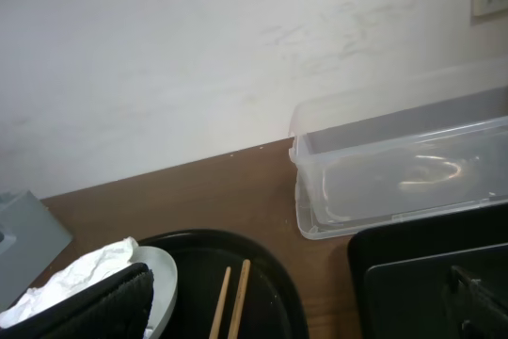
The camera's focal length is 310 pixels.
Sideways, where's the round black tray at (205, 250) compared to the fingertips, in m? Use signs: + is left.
+0.113
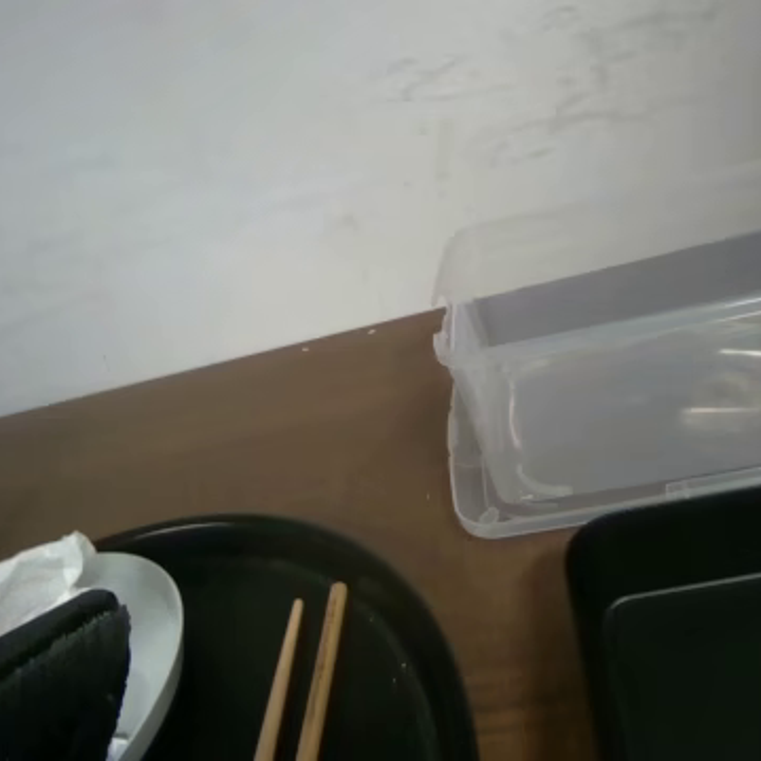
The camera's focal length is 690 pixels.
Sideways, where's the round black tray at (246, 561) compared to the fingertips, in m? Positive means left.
+0.113
